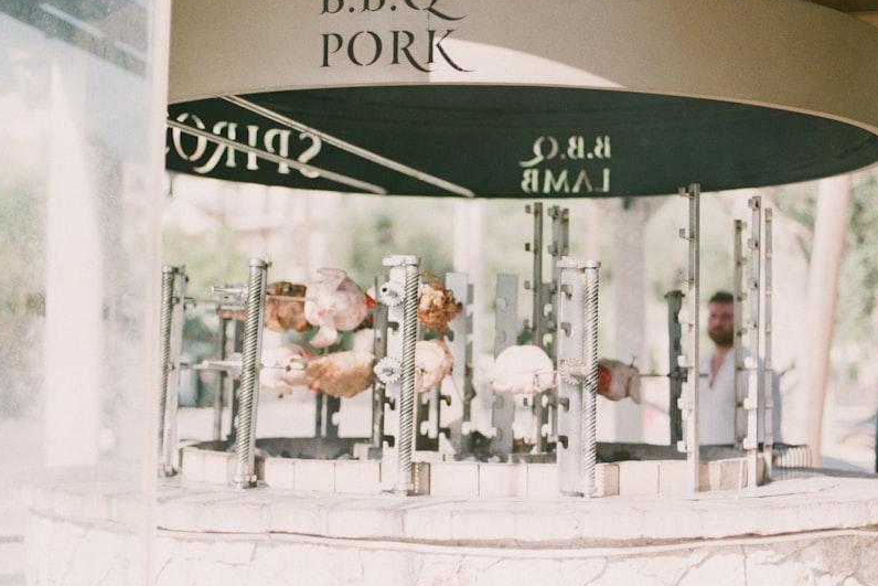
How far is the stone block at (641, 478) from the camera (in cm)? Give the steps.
Edges: (618, 478), (658, 478)
True span: about 12.9 cm
Span in the image = 658 - 618 = 40 px
Focal length: about 1210 px
Depth = focal length * true span / span in the image = 1210 * 12.9 / 40 = 390.2 cm
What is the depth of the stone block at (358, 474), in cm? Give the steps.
Edges: (334, 476), (380, 476)
True span: about 14.4 cm
Span in the image = 380 - 334 = 46 px
Depth = focal length * true span / span in the image = 1210 * 14.4 / 46 = 378.8 cm
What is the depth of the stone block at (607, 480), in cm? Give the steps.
Edges: (607, 463), (607, 496)
True span: about 10.5 cm
Span in the image = 496 - 463 = 33 px
Depth = focal length * true span / span in the image = 1210 * 10.5 / 33 = 385.0 cm
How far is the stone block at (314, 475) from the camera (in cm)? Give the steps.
Edges: (294, 475), (334, 475)
True span: about 12.8 cm
Span in the image = 334 - 294 = 40 px
Depth = focal length * true span / span in the image = 1210 * 12.8 / 40 = 387.2 cm
